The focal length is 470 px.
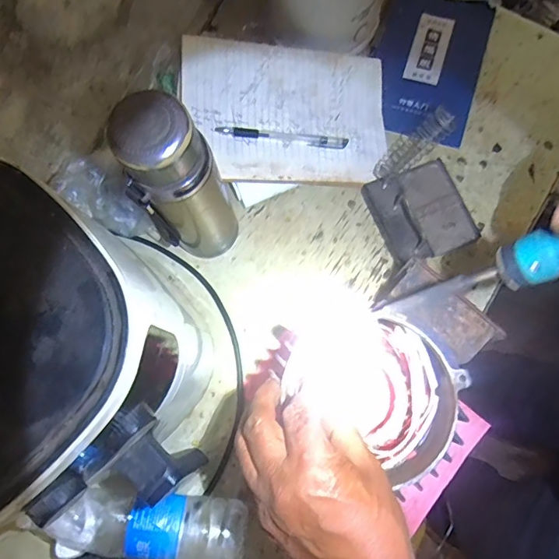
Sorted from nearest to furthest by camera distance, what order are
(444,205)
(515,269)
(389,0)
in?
(515,269) → (444,205) → (389,0)

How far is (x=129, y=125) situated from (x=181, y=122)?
0.037m

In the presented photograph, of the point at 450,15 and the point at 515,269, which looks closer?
the point at 515,269

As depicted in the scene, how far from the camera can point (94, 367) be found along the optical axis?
275mm

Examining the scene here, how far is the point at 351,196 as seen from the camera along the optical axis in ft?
1.875

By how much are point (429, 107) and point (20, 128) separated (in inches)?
18.28

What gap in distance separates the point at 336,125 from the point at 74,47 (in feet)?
0.981

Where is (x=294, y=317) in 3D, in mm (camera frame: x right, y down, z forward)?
(18, 44, 546)

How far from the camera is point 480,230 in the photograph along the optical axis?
557 mm

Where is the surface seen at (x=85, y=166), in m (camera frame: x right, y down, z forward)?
(-0.212, -0.123, 0.509)

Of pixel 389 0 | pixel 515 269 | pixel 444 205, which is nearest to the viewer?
pixel 515 269

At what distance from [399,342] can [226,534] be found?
254mm

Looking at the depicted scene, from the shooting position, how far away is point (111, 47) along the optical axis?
0.513 m

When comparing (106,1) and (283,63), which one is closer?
(106,1)

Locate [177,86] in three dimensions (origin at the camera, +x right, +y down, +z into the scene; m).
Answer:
(-0.117, -0.223, 0.540)

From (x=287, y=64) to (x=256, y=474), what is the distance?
0.465 m

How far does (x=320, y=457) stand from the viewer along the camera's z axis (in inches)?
11.51

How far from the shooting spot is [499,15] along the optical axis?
0.605 metres

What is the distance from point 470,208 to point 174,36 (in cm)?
42.8

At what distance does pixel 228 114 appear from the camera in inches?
21.50

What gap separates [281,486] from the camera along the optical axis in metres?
0.296

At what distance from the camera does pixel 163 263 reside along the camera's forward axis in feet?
1.866

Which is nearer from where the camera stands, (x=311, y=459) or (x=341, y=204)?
(x=311, y=459)
